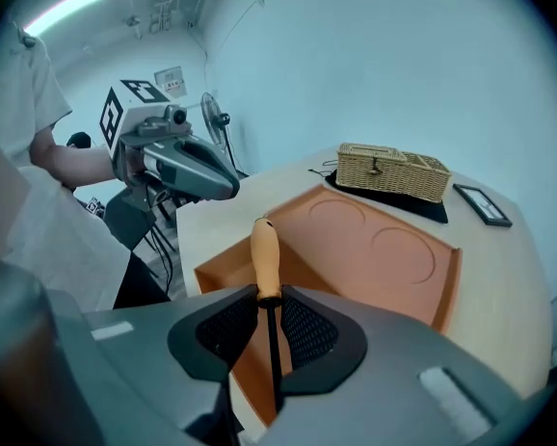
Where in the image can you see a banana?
I don't see any banana in this image.
